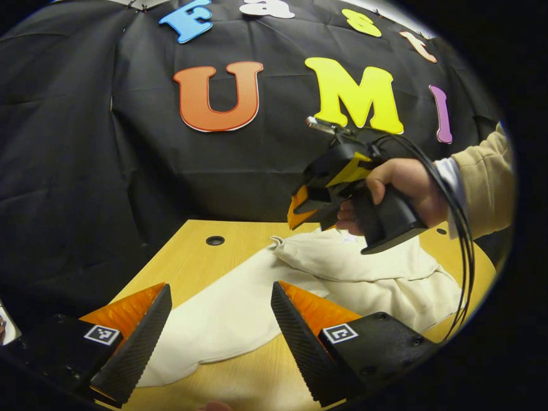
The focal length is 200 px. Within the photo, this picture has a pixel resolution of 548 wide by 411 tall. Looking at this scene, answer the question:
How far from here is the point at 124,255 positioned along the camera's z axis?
0.628 metres

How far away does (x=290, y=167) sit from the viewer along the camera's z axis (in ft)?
2.003

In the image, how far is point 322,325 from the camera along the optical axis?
87 mm

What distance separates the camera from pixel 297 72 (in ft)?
1.678

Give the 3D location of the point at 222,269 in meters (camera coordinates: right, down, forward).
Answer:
(-0.110, 0.164, 0.419)

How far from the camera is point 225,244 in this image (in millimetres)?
531

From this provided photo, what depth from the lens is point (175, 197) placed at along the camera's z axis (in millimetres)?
664

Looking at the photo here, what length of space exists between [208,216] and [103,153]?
487 mm

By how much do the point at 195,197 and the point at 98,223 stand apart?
0.402 metres

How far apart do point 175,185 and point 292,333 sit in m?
0.669

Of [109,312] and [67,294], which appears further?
[67,294]

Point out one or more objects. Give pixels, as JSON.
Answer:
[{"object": "cable", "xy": [460, 222]}]

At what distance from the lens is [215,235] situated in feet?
1.911

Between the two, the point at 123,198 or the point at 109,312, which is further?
the point at 123,198

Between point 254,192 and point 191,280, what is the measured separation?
37.3 centimetres

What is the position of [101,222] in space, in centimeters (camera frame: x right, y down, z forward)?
(-62.6, 7.7, 53.2)

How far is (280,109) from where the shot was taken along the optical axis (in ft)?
1.819

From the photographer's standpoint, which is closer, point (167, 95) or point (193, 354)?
point (193, 354)
